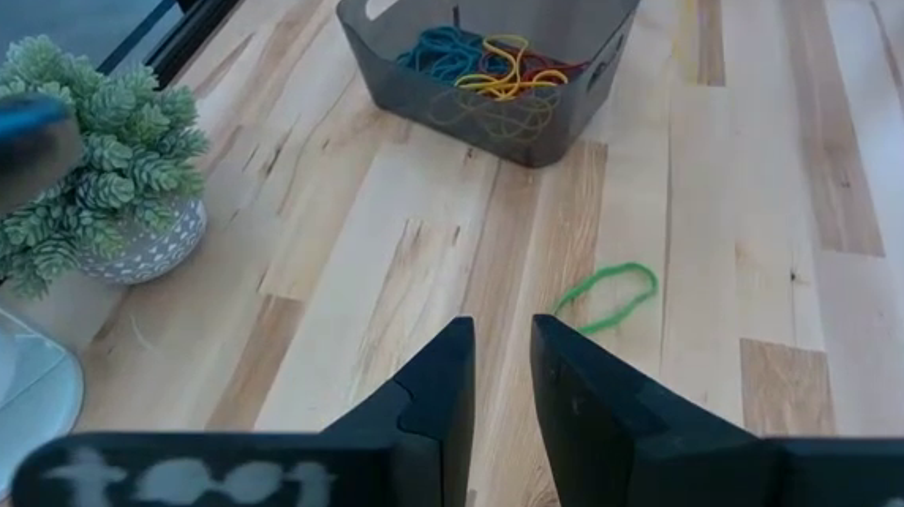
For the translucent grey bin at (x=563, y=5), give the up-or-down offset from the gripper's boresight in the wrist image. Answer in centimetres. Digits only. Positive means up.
10.1
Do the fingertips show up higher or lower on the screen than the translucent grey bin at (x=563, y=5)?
lower
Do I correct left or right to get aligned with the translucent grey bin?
right
